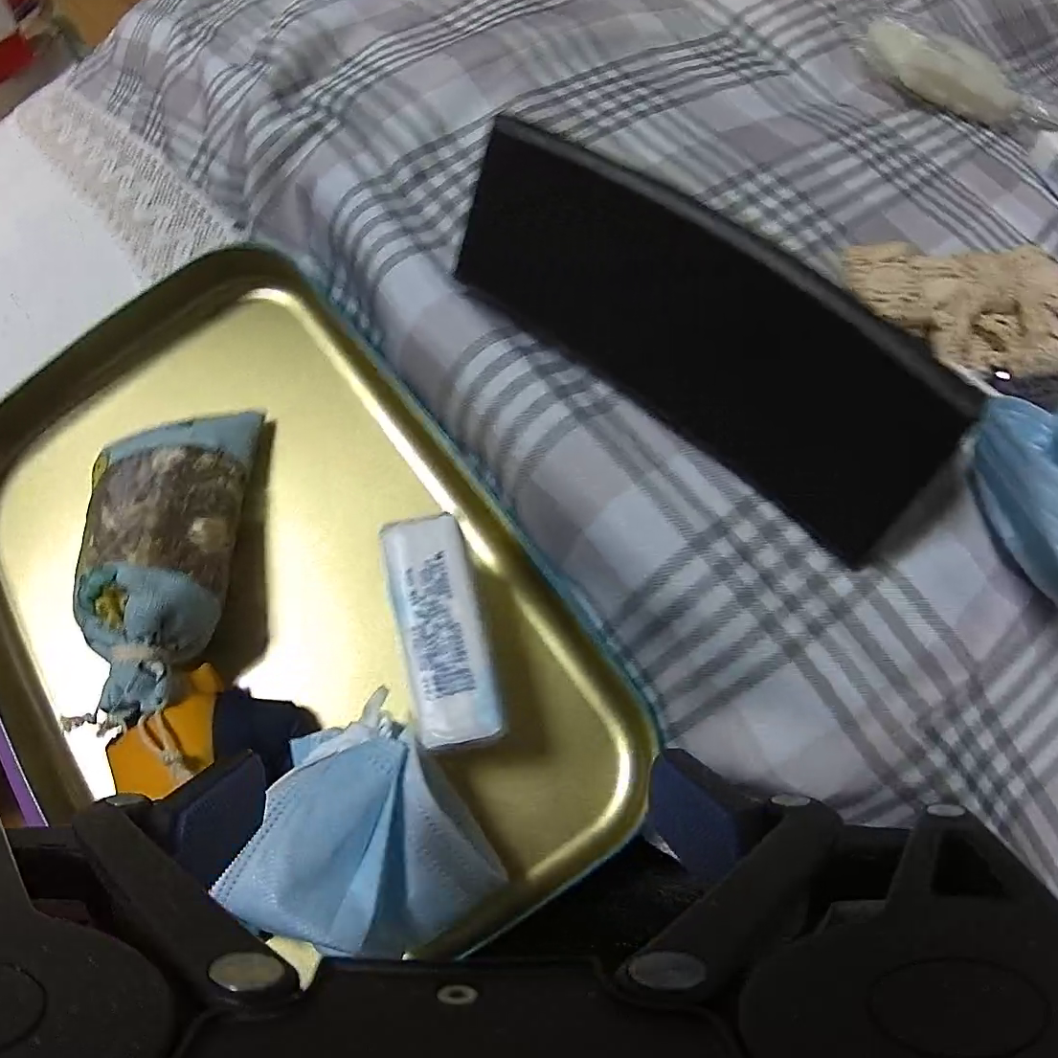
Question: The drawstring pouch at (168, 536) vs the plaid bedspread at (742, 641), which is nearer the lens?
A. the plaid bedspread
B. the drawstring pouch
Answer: A

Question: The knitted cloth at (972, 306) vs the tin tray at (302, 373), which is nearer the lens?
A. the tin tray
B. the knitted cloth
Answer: B

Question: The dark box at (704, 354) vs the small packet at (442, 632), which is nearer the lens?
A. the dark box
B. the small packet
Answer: A

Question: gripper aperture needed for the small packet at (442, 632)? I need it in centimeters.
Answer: 2.6 centimeters

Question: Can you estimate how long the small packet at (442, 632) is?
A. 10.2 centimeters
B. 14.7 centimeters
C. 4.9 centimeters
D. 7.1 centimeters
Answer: D

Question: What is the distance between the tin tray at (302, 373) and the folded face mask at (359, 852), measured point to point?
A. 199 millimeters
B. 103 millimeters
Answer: A

